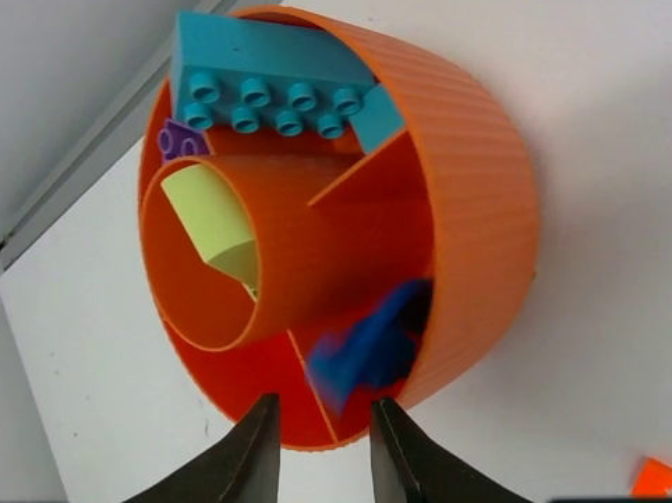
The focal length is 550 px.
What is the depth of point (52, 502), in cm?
72.2
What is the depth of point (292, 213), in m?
0.165
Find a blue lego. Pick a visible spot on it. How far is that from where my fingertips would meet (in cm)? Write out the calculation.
Where the fingertips would meet: at (326, 403), depth: about 14.9 cm
Blue lego: at (250, 75), depth: about 17.0 cm
Ahead = object depth - fingertip depth = 17.0 - 14.9 = 2.1 cm
Right of the fingertips: about -2.4 cm
Down from the fingertips: about -9.9 cm
Distance = sqrt(ahead^2 + right^2 + down^2) = sqrt(2.1^2 + (-2.4)^2 + (-9.9)^2) = 10.4 cm
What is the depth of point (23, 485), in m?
0.701
